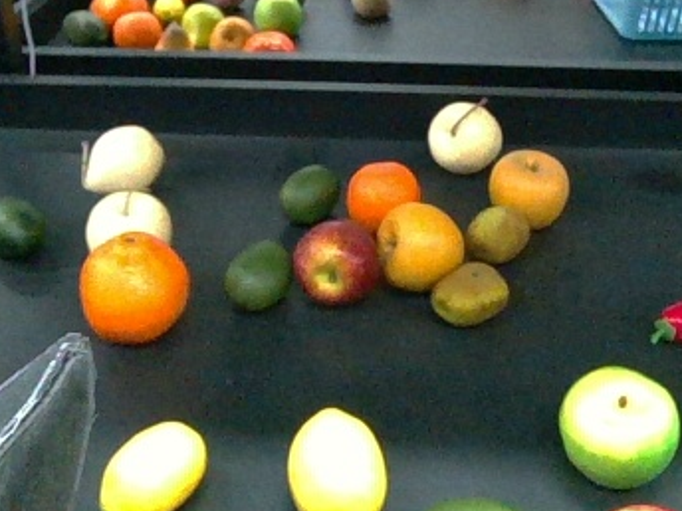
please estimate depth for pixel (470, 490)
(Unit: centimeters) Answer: about 59.6 centimeters
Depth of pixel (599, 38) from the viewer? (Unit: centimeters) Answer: about 138.0 centimeters
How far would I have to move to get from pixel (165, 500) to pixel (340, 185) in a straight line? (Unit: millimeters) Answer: about 435 millimeters
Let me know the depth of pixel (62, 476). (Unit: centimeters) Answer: about 9.2 centimeters
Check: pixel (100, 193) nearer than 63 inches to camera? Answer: yes
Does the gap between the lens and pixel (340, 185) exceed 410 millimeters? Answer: yes
